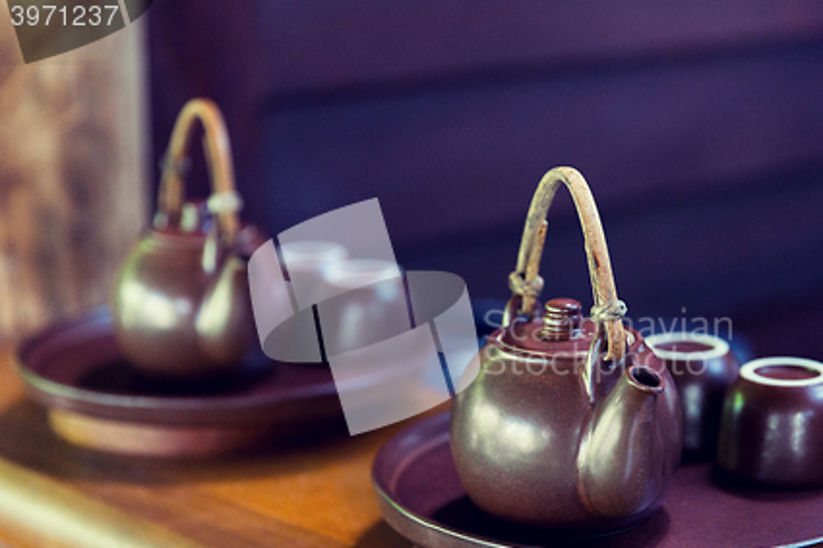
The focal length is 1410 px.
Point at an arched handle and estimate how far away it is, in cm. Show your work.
Pixel: (593, 252)
Opposite edges: (541, 181), (612, 359)
Span in the image = √((612 − 541)² + (359 − 181)²) = 192 px
True span ≈ 9.5 cm
Distance from the camera = focal length × true span ÷ span in the image = 1410 × 9.5 ÷ 192 = 69.8 cm
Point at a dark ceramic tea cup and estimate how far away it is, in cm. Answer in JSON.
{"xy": [787, 425], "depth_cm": 76.4}
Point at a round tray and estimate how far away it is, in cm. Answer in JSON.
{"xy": [659, 547], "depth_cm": 70.6}
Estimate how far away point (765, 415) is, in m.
0.765
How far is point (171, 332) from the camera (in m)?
0.925
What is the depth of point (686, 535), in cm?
72.1
